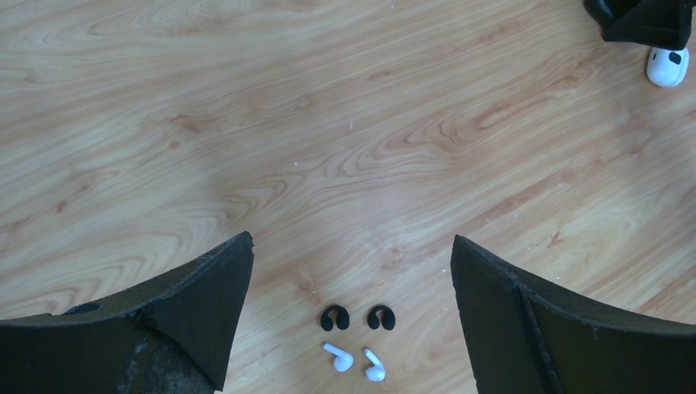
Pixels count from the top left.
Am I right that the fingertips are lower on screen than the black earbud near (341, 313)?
No.
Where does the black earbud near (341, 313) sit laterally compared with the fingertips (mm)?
Should be 10 mm to the left.
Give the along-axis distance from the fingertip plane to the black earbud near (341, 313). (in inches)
2 in in the pointing direction.
